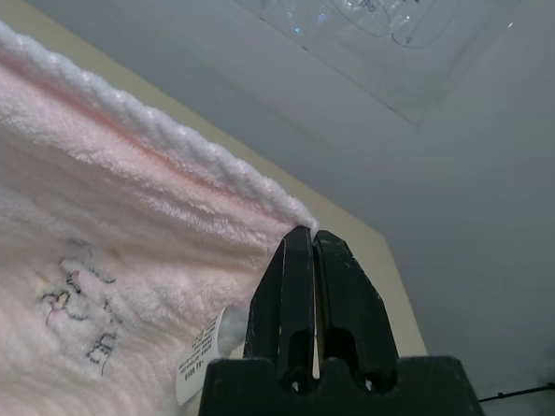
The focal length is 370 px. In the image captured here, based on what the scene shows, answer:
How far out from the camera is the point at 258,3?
96.8 centimetres

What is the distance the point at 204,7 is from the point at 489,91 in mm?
827

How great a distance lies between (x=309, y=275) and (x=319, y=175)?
1119 mm

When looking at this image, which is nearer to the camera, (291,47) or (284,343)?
(284,343)

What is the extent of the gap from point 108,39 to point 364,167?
869 millimetres

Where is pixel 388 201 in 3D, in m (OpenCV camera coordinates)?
(0.372, -0.021, 1.238)

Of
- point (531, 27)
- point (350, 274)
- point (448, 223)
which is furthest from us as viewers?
point (448, 223)

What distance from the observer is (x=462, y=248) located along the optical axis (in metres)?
1.328

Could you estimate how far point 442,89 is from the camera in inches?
40.75

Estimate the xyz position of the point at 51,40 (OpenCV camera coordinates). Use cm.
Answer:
(-45.2, -33.5, 71.2)

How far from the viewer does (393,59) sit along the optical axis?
100.6 centimetres

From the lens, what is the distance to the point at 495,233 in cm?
128.3

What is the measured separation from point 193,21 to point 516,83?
91.2 centimetres

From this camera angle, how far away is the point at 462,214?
1247mm

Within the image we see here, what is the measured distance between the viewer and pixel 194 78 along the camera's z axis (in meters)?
1.080

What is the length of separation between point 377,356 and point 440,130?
3.801ft

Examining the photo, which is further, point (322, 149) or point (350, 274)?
point (322, 149)

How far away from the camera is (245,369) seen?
0.064 meters

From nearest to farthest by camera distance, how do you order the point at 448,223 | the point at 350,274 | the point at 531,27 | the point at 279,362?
the point at 279,362, the point at 350,274, the point at 531,27, the point at 448,223

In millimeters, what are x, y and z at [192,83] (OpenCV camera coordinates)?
(-254, -372, 1088)

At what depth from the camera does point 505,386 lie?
5.946 ft

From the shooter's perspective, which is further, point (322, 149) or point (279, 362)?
point (322, 149)

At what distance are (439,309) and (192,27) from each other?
1434 mm
